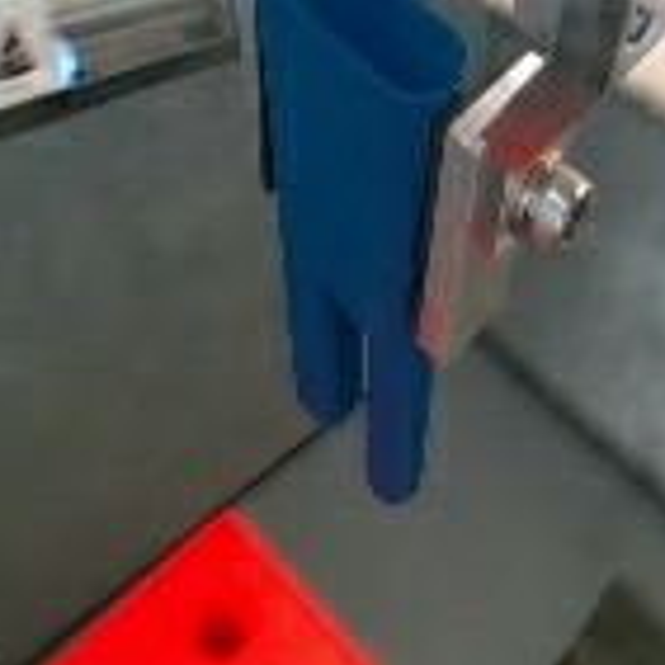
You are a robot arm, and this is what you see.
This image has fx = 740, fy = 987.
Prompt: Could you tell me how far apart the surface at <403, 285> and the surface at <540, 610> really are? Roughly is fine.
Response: 412mm.

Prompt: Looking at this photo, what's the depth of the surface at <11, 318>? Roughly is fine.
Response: 408mm.

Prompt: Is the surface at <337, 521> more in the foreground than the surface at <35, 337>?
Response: No.

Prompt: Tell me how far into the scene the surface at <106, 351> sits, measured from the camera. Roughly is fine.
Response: 444mm.

